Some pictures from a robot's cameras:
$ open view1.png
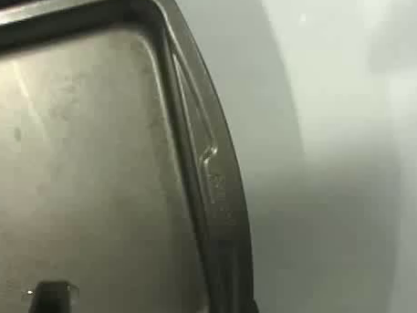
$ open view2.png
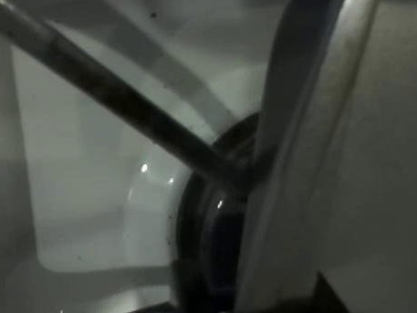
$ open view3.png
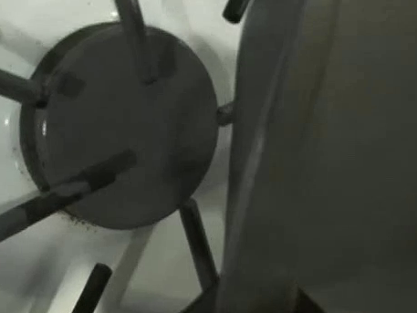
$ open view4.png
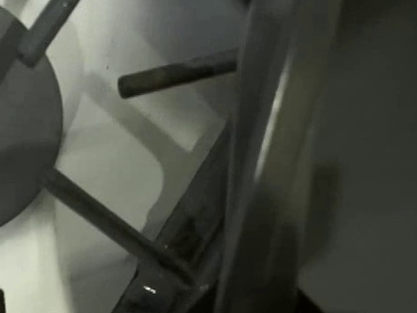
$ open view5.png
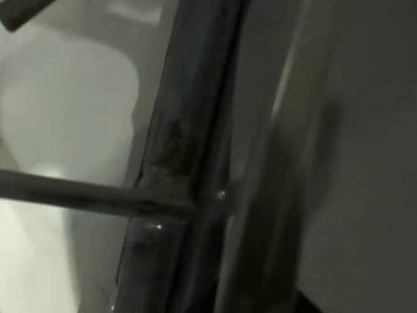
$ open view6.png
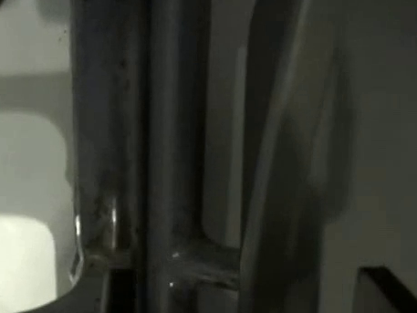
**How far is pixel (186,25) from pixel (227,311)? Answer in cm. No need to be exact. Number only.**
9

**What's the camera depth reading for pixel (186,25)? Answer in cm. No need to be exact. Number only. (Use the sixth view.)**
19

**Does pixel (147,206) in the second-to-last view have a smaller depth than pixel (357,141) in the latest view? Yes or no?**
Yes

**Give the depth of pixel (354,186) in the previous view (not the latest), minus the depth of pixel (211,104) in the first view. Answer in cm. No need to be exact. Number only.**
-11

